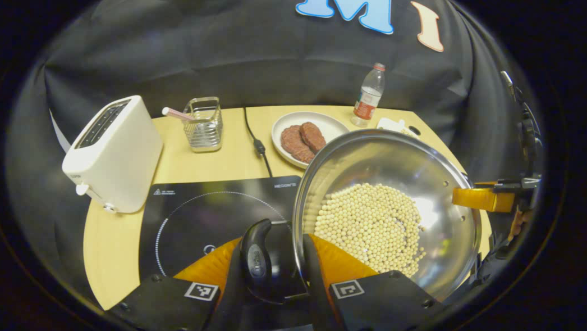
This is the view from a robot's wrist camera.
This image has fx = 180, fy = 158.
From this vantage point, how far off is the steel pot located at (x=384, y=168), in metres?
0.247 metres

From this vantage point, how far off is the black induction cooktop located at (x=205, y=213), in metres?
0.244 metres

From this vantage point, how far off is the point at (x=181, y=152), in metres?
0.381 metres

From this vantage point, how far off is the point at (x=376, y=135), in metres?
0.215 metres

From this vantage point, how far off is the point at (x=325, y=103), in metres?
0.592 metres

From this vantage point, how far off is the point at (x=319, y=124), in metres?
0.487 metres

